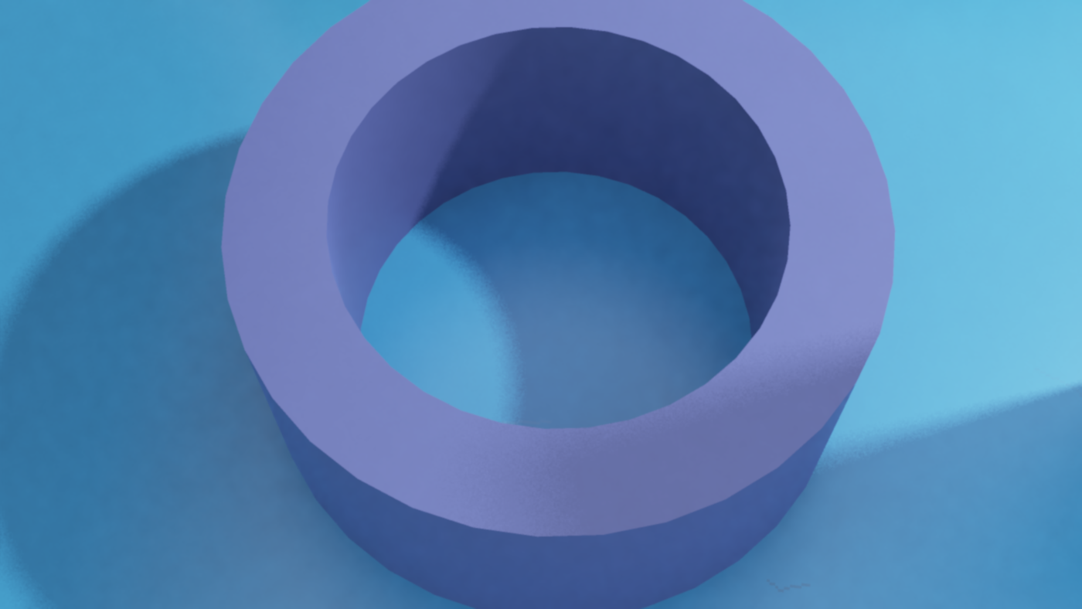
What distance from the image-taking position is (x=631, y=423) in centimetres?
22.0

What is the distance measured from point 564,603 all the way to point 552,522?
38mm

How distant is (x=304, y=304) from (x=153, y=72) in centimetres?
10.4

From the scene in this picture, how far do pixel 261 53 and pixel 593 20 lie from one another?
8.9cm

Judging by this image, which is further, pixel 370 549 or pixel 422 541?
pixel 370 549

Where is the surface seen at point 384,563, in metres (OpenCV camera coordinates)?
(-0.028, 0.046, 0.256)

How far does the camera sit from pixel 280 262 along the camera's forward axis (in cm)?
23.3

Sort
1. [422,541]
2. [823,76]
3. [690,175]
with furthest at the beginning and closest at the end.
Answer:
[690,175] → [823,76] → [422,541]

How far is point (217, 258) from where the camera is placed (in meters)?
0.288

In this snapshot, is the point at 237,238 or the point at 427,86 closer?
the point at 237,238

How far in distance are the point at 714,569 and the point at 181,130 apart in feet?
0.468

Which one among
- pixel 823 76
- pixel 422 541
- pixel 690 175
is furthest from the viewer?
pixel 690 175

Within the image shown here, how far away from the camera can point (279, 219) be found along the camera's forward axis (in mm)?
236

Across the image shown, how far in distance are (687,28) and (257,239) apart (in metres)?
0.083

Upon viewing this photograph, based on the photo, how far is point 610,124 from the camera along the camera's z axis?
278 millimetres

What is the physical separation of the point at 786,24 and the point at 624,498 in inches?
5.50

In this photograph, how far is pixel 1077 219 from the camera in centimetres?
29.2

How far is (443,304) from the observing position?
0.283 m

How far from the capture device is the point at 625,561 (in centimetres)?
22.7

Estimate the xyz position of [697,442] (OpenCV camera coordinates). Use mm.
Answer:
(24, 21, 219)

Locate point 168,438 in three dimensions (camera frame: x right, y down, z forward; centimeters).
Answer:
(-7.0, 2.5, 27.1)

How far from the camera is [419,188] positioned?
28.2 cm
